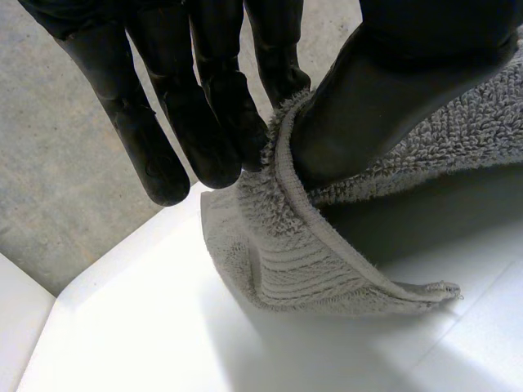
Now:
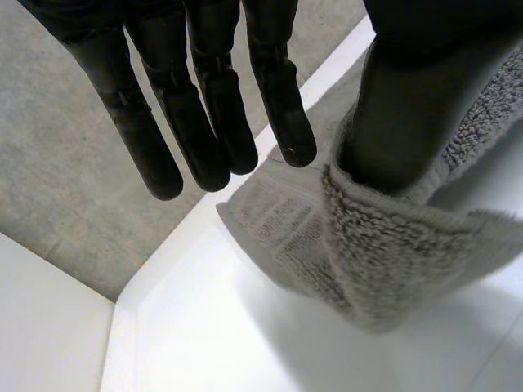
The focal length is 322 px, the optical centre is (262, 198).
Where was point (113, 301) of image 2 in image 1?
[55, 296]
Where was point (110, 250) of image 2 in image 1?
[62, 243]
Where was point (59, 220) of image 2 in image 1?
[13, 204]
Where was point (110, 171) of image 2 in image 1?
[77, 165]
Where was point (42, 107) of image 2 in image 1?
[17, 89]
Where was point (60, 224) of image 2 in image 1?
[13, 209]
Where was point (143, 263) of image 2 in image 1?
[94, 261]
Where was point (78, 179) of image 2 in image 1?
[42, 167]
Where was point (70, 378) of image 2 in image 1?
out of view
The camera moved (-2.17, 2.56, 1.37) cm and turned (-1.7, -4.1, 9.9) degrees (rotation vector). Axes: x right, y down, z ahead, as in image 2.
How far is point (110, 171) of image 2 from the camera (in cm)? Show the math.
Match in image 1: (77, 165)
Lens distortion: small
With the camera's turn undone = (77, 165) rotated by (1.7, 4.1, -9.9) degrees = (102, 186)
Shift in y = 186 − 171 = 15 px
Pixels from centre = 186 − 198 = -12 px
Depth = (focal length × move down − pixels from centre × move ahead) / shift = (322 × 2.56 − (-12) × 1.37) / 15 = (824.32 − (-16.44)) / 15 = 840.76 / 15 = 56.1 cm
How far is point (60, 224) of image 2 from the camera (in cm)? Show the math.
Match in image 1: (13, 209)
Lens distortion: small
With the camera's turn undone = (13, 209) rotated by (1.7, 4.1, -9.9) degrees = (53, 238)
Shift in y = 238 − 224 = 14 px
Pixels from centre = 238 − 198 = 40 px
Depth = (focal length × move down − pixels from centre × move ahead) / shift = (322 × 2.56 − 40 × 1.37) / 14 = (824.32 − 54.8) / 14 = 769.52 / 14 = 55.0 cm
